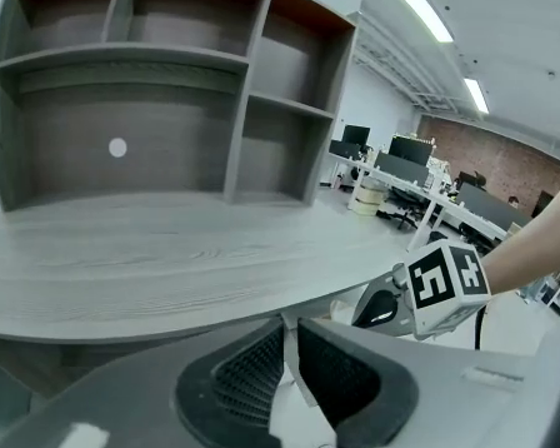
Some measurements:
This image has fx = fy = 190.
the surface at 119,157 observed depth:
39.6 centimetres
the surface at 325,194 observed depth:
371.2 centimetres
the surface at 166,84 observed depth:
36.2 centimetres
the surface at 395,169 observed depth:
220.4 centimetres
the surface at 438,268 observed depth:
14.6 centimetres
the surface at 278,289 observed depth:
24.9 centimetres
